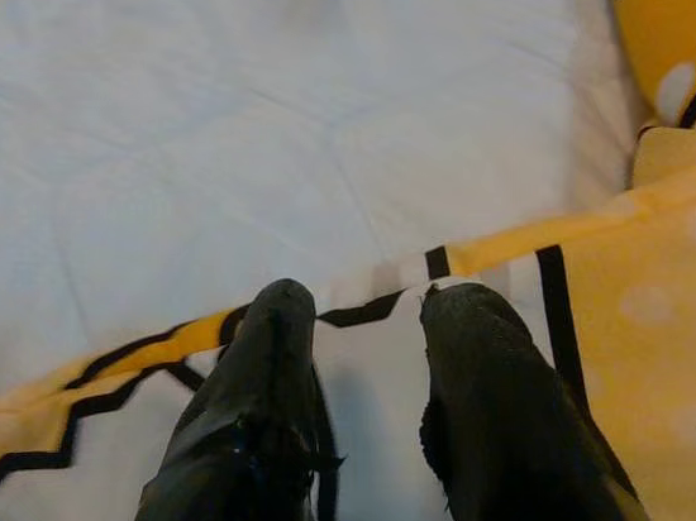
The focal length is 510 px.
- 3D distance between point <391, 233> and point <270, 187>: 4.5 centimetres
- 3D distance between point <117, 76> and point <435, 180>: 13.1 centimetres
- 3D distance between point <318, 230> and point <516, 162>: 7.3 centimetres
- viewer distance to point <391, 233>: 16.7 centimetres
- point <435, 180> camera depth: 17.4 centimetres
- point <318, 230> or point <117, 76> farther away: point <117, 76>
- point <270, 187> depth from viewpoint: 17.5 centimetres
